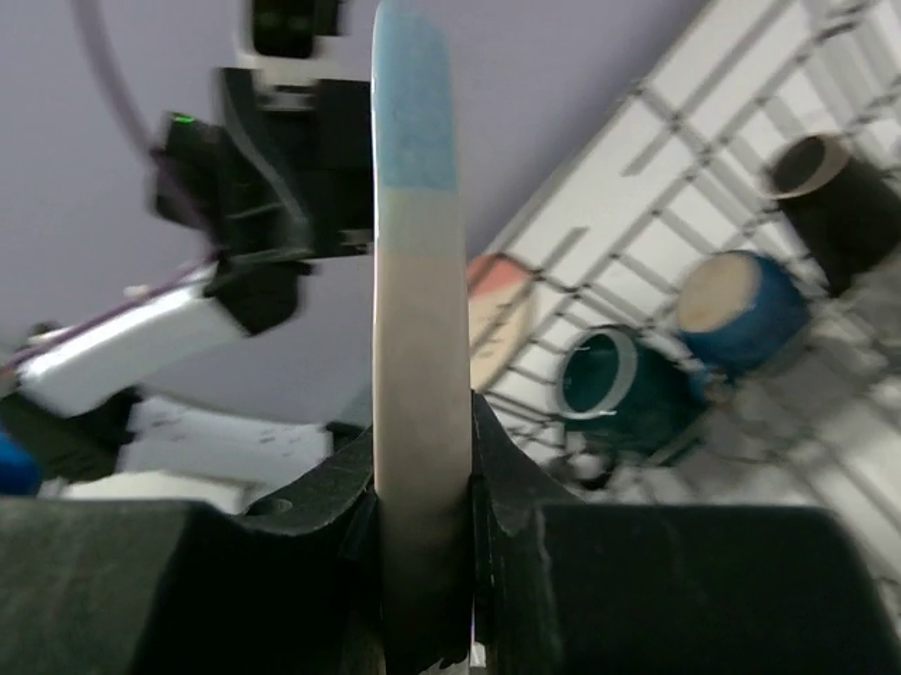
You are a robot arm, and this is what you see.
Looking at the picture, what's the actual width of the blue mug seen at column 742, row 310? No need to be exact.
3 inches
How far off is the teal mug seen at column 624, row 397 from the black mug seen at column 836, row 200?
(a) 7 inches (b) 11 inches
a
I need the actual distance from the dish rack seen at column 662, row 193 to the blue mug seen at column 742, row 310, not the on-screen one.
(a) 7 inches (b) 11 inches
b
